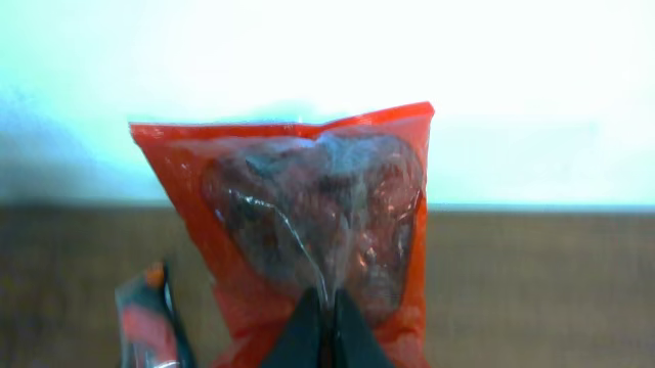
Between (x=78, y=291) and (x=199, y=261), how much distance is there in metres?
0.15

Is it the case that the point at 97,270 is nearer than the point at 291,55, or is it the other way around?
the point at 291,55

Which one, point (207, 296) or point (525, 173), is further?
point (207, 296)

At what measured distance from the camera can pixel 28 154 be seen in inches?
15.58

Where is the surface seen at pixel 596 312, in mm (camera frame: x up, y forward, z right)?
(-95, 240, 198)

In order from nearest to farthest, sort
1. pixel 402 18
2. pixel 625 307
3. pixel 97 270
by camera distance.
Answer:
pixel 402 18, pixel 625 307, pixel 97 270

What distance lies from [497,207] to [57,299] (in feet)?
1.61

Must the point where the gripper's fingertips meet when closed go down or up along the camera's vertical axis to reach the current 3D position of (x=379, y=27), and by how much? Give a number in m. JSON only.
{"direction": "up", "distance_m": 0.129}

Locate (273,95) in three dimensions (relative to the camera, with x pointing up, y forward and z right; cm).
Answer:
(6.8, 25.7, -3.9)

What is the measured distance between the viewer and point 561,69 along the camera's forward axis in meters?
0.20

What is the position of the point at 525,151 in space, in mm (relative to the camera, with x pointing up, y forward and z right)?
(24, 255, 156)

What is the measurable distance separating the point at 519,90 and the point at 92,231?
1.649 ft

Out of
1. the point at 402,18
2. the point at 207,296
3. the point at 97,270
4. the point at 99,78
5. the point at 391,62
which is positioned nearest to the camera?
the point at 402,18

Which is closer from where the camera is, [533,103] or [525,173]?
[533,103]

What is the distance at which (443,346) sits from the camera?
25.2cm

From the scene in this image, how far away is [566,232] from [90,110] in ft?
1.45

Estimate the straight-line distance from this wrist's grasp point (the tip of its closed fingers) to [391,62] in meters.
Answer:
0.17

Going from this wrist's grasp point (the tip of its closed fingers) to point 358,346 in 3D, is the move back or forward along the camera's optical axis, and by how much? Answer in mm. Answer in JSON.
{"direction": "back", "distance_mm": 33}

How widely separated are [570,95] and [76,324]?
0.49 m

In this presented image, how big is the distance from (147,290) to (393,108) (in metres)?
0.30

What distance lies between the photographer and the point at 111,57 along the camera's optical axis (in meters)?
0.26

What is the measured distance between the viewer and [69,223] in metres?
0.46

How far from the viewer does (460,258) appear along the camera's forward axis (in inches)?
11.42

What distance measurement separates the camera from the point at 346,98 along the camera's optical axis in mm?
247

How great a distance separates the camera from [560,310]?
247mm

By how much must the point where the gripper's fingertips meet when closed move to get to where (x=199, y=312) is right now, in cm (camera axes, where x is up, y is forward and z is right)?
(-9.2, 22.9, -12.3)

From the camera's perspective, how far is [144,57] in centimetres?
24.9
